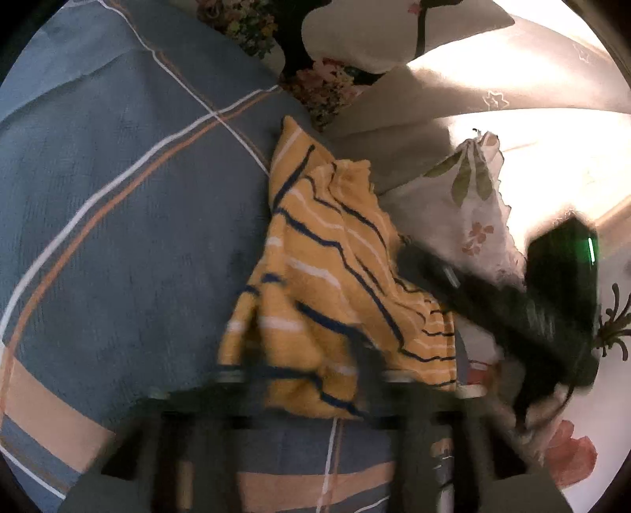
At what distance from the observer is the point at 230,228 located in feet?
0.397

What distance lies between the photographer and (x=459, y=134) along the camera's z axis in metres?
0.277

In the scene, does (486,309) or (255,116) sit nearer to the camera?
(486,309)

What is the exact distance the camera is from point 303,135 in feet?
0.596

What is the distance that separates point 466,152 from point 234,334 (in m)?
0.363

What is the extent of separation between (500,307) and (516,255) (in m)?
0.509

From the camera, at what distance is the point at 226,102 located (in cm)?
14.9

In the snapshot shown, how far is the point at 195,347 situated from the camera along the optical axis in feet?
0.269

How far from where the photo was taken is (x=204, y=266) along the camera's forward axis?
0.099 metres

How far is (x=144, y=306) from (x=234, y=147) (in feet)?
0.395

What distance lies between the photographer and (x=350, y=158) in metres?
0.364

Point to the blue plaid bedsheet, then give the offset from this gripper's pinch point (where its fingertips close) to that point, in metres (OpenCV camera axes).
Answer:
(118, 220), offset (-0.076, -0.052, -0.060)

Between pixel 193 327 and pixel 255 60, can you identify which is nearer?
pixel 193 327

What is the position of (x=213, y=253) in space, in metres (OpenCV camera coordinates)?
(-0.047, -0.006, 0.106)

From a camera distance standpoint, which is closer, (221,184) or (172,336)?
(172,336)

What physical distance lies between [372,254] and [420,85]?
0.266 m

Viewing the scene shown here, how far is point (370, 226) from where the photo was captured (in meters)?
0.201

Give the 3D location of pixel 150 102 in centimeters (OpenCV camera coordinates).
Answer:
(-9.4, -9.4, 9.2)
